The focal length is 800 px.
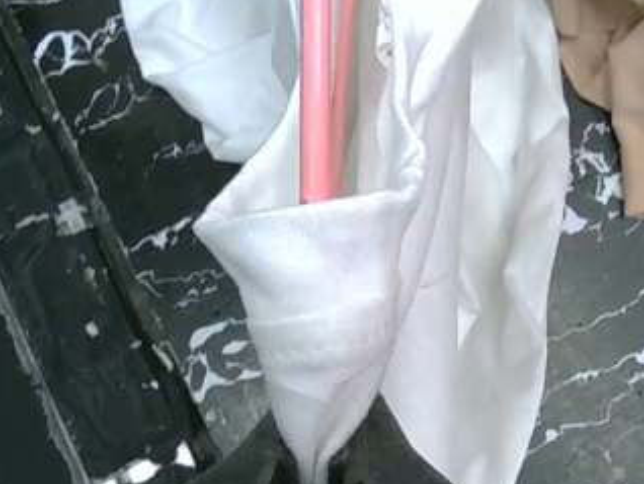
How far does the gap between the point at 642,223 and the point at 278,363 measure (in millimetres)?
383

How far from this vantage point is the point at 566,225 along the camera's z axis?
454mm

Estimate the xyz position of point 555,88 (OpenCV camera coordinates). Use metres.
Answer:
(0.131, -0.086, 0.448)

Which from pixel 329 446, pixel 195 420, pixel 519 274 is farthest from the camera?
pixel 195 420

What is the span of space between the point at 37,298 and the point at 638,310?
0.35 metres

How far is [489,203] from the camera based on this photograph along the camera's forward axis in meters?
0.42

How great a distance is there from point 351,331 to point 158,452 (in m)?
0.38

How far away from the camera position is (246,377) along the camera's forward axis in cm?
46.4

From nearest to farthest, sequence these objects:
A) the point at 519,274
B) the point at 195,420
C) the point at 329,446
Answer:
the point at 329,446
the point at 519,274
the point at 195,420

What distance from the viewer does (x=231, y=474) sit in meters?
0.10

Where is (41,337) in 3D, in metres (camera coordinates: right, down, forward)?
(-0.169, 0.058, 0.487)

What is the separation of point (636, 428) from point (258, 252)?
38.3cm

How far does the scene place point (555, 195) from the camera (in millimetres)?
436

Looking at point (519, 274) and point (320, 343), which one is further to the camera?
point (519, 274)

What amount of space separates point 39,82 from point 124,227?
107 millimetres

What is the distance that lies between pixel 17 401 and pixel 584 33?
397mm

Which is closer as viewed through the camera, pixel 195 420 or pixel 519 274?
pixel 519 274

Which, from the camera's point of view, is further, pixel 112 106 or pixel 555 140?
pixel 112 106

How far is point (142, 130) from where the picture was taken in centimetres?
49.4

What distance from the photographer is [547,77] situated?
447mm

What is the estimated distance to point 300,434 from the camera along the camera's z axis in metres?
0.11

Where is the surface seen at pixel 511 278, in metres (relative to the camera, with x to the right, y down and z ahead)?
(0.101, 0.020, 0.421)

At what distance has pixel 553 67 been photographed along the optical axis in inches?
17.75
